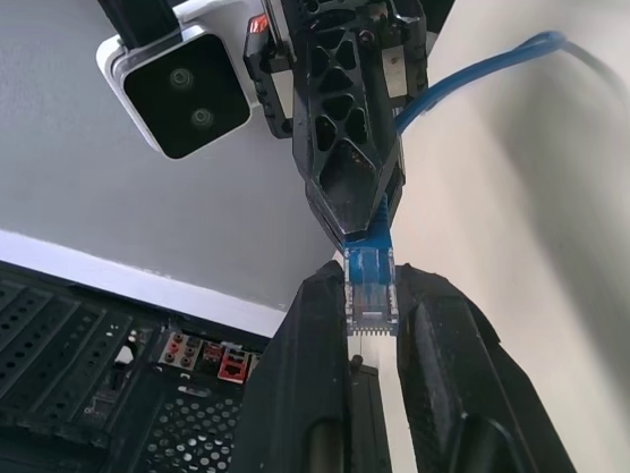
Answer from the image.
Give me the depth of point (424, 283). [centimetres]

8.7 cm.

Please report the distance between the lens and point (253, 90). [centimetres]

17.4 cm.

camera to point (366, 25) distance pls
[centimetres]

13.0 cm.

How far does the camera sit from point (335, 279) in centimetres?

8.7 cm.

